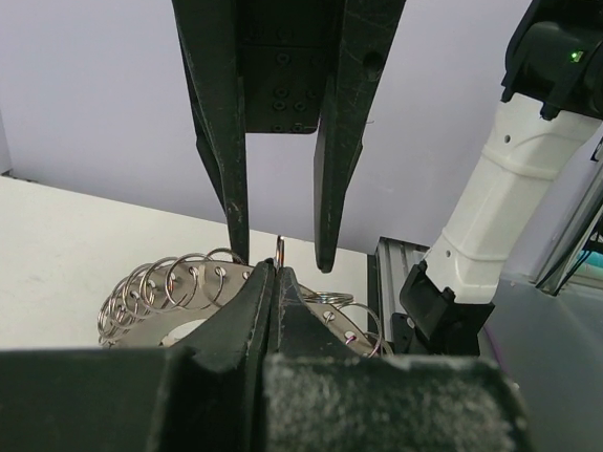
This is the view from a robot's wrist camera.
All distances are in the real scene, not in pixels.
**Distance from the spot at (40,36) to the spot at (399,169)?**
Straight line: 25.1 in.

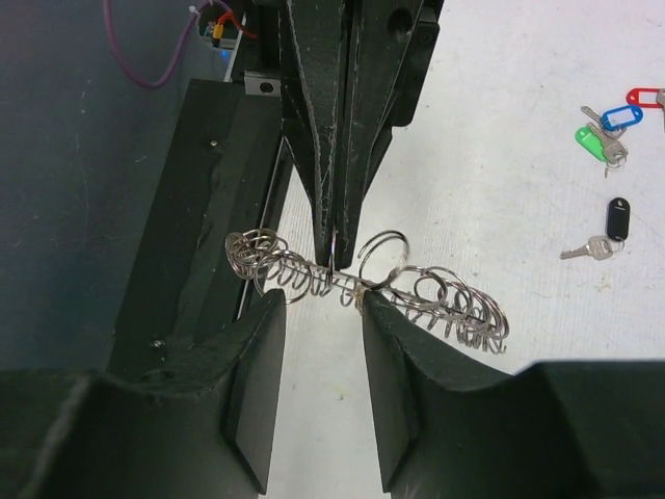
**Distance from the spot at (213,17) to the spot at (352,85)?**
Straight line: 19.9 in.

